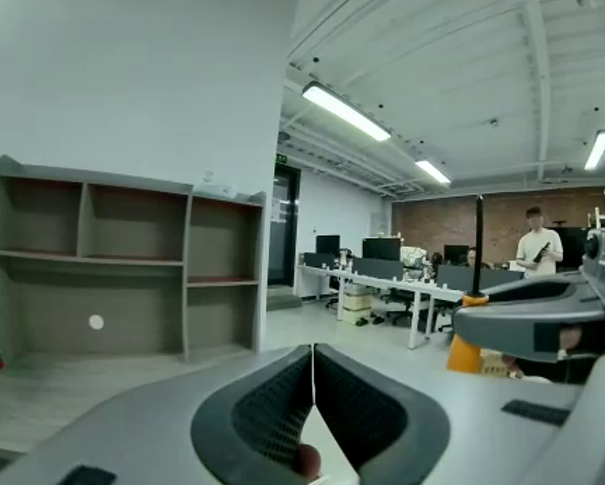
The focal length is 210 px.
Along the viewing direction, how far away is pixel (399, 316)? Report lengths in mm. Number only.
3155
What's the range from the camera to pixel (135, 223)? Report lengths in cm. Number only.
60.7
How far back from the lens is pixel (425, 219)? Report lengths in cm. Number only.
464.9
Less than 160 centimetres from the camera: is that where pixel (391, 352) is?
Nope.
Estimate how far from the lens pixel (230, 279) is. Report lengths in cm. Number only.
74.2
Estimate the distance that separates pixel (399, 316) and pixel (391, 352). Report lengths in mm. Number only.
1213
